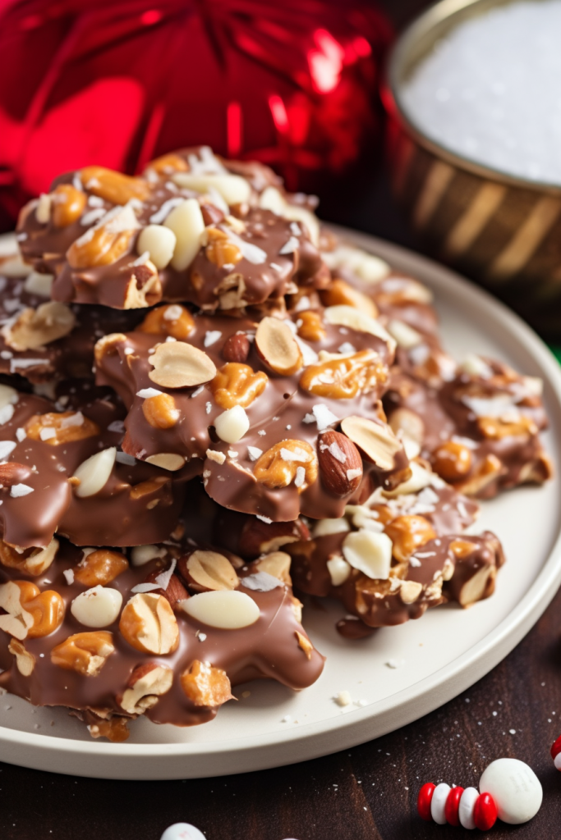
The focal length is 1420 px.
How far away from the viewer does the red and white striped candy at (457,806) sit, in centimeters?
Roughly 38 centimeters
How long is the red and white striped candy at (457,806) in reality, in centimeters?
Roughly 2 centimeters
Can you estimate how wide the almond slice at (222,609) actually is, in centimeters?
Roughly 1 centimeter
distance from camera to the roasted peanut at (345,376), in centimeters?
Roughly 41 centimeters
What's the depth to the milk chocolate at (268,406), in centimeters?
Roughly 40 centimeters
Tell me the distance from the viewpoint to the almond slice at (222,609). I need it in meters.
Roughly 0.39 meters
